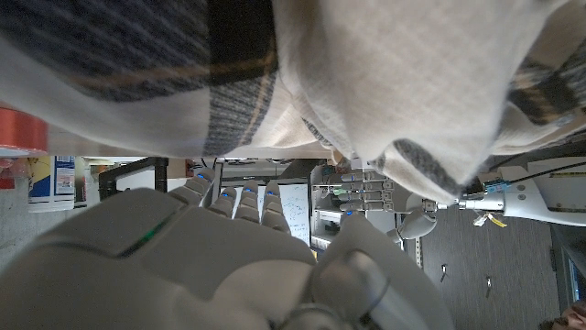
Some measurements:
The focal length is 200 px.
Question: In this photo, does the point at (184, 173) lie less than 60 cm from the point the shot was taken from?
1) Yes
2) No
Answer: 2

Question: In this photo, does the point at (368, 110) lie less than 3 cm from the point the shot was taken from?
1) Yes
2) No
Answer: 2

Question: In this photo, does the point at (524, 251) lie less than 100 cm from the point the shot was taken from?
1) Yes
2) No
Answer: 2

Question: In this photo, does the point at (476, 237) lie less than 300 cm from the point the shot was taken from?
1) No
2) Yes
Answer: 2

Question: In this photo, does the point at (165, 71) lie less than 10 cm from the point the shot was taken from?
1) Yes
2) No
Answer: 1

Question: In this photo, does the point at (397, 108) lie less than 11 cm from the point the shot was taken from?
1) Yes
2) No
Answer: 1

